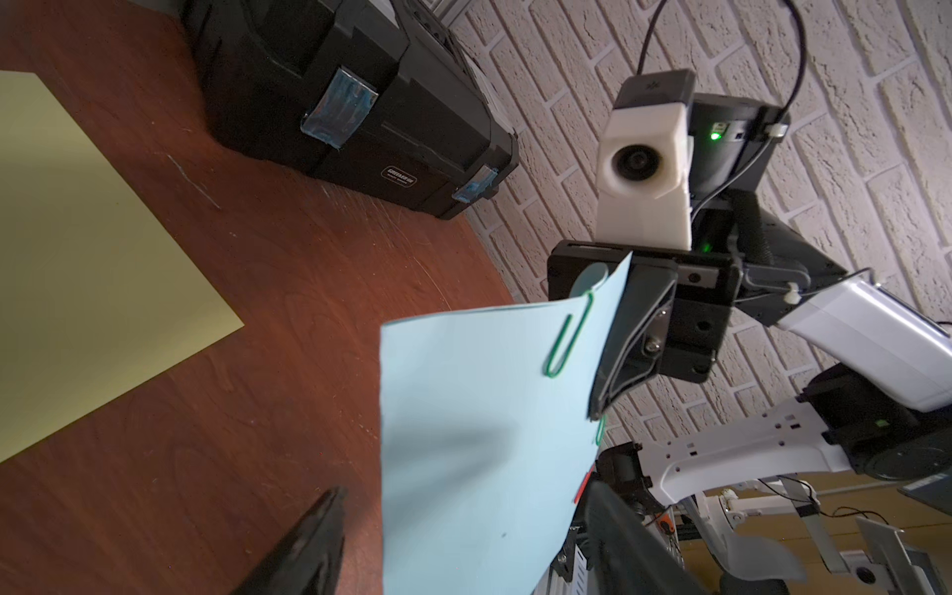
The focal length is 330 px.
Measured from the fingertips, the sheet near (110,306) is 27 centimetres away.
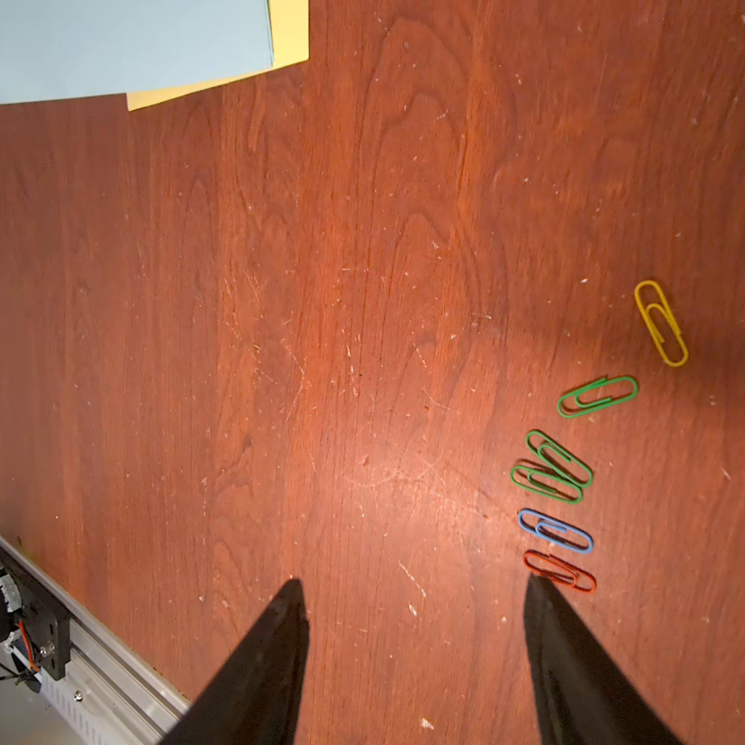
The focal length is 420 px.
Measured from the fingertips, the blue paperclip near (550,529) is 9 centimetres away.
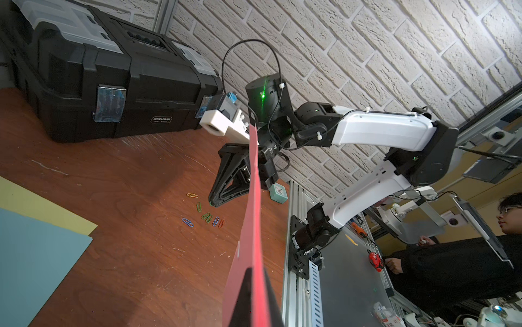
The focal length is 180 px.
Measured from the fingertips, the blue sheet near (40,249) is 34 centimetres away.
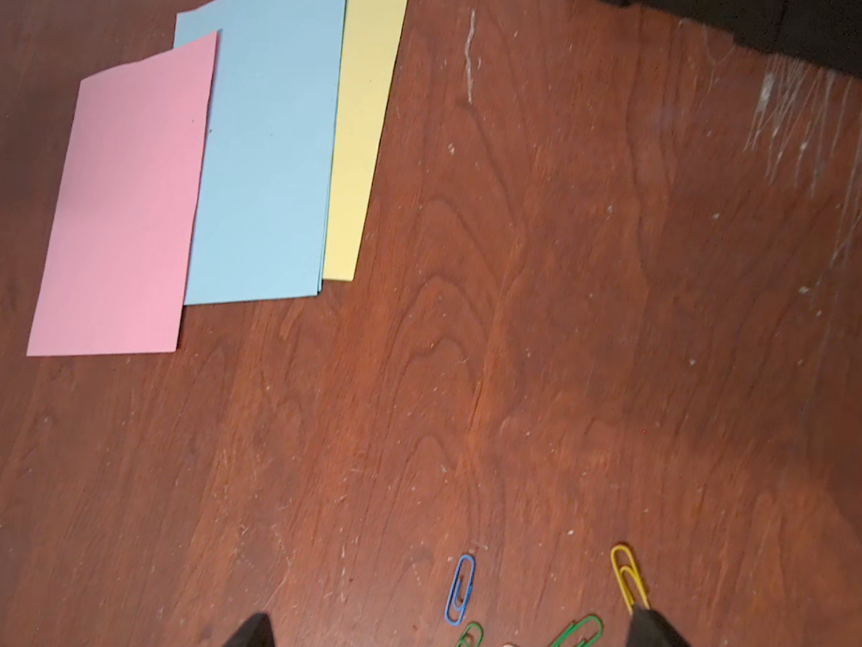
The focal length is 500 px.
Measured from the fingertips, the green paperclip near (463,645) is 13 centimetres away.
